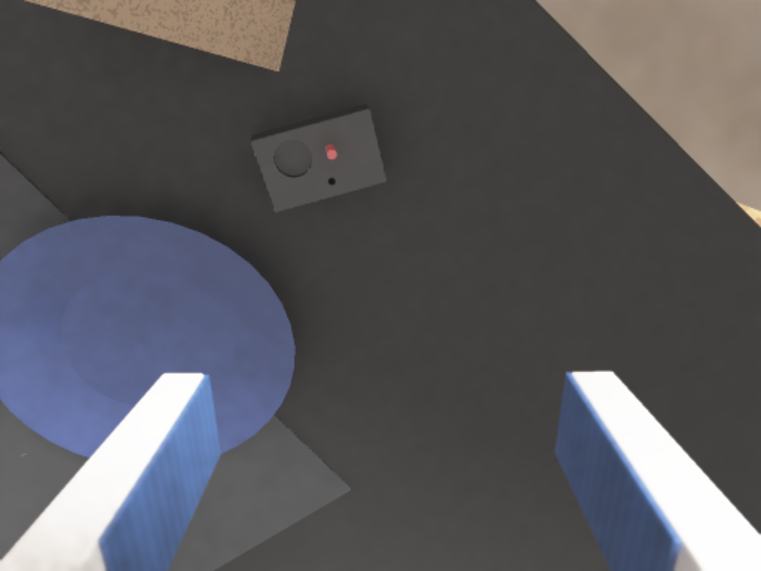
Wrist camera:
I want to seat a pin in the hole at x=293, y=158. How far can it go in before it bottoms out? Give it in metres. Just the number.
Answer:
0.006
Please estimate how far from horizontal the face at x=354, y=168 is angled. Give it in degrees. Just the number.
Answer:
0
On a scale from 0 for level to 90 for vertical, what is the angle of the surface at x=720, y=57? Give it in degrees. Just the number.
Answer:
90
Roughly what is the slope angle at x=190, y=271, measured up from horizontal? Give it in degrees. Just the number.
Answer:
21
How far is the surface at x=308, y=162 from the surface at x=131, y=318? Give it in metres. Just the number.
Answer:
0.179
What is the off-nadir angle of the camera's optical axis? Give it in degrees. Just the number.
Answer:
28
